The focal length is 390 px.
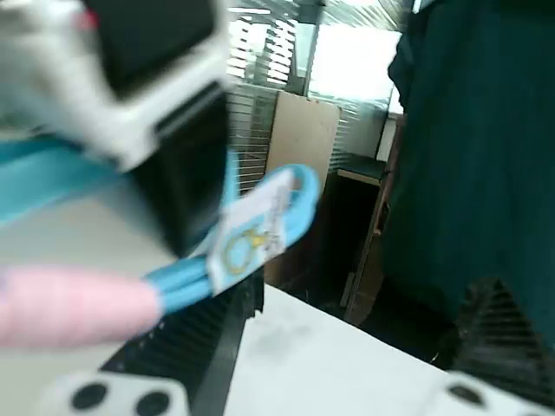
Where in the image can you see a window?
[355, 65]

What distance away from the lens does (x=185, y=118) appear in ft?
0.289

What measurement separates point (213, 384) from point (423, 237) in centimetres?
59.0

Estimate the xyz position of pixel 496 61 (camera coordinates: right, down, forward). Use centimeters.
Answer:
(28.6, -20.0, 53.2)

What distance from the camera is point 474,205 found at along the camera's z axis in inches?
22.21

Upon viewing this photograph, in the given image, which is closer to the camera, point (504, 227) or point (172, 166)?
point (172, 166)

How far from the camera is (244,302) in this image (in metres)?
0.117

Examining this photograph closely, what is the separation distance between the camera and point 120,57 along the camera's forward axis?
0.070 m

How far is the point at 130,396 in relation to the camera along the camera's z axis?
0.072 m

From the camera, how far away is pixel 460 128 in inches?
22.44

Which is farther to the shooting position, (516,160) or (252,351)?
(516,160)

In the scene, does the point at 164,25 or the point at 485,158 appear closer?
the point at 164,25

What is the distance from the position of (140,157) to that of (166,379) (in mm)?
46

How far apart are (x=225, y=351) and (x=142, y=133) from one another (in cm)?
5.6

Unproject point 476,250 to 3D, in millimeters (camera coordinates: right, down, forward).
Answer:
(277, 62, 570)

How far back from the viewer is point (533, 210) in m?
0.512

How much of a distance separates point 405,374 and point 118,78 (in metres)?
0.390

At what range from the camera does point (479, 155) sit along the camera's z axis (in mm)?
553
